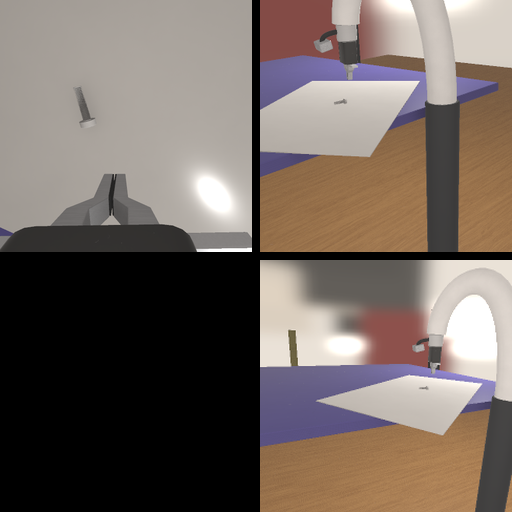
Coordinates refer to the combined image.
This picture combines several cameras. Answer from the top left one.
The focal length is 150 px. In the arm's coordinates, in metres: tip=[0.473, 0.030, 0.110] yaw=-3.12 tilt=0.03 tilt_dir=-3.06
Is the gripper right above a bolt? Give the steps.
Bolt: at (84, 109)
Spot straight below the gripper: (118, 146)
Gap right in the image ≈ -0.029 m
Gap up in the image ≈ 0.041 m
Image right, in the arm's axes = (cos(yaw), sin(yaw)) = (cos(-3.12), sin(-3.12)) = (-1.000, -0.022)
Image up, in the arm's axes = (-sin(yaw), cos(yaw)) = (0.022, -1.000)
Move = gap right · image right + gap up · image up = -0.029 · (-1.000, -0.022) + 0.041 · (0.022, -1.000) = (0.030, -0.040) m
Goal = tip + move = (0.473, 0.030) + (0.030, -0.040) = (0.503, -0.010) m
Length of the move = √(0.030² + (-0.040)²) = 0.050 m
Lined up (within 0.02 m)? 0.050 ≥ 0.02, so no
